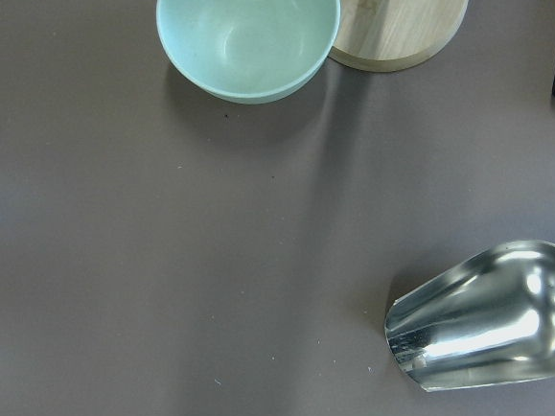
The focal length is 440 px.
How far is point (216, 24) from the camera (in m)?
0.373
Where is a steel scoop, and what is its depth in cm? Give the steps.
Location: (499, 318)
Endpoints: (492, 248), (509, 383)
Size in pixels = sqrt((509 - 492)**2 + (383 - 248)**2) = 136 px
Physical size ~ 10.0 cm
Distance = focal length * physical size / size in pixels = 440 * 10.0 / 136 = 32.4 cm
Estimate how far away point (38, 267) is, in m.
0.361
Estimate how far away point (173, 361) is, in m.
0.350
